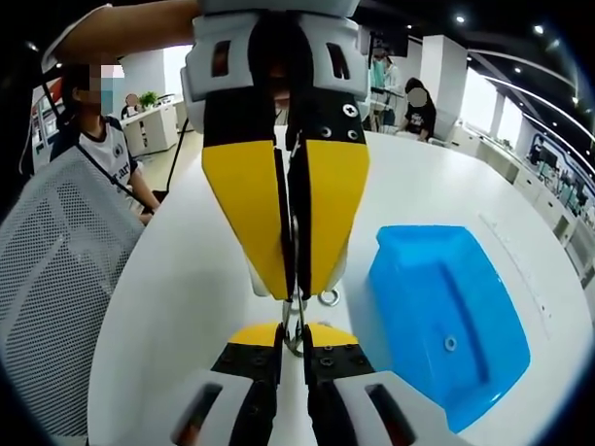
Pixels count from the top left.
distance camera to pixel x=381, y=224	0.25 m
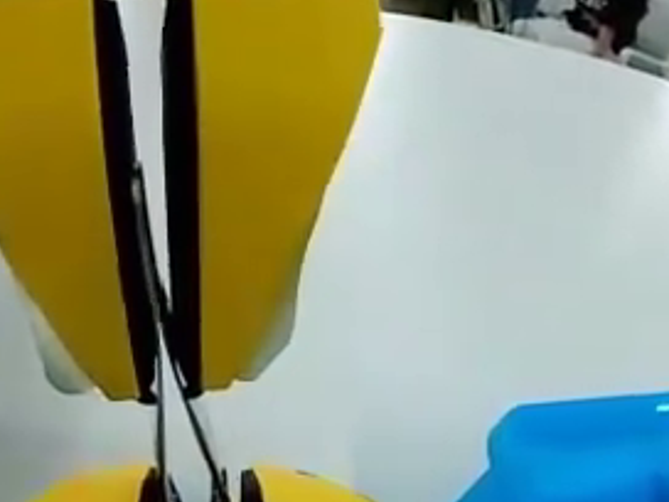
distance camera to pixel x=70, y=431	0.14 m
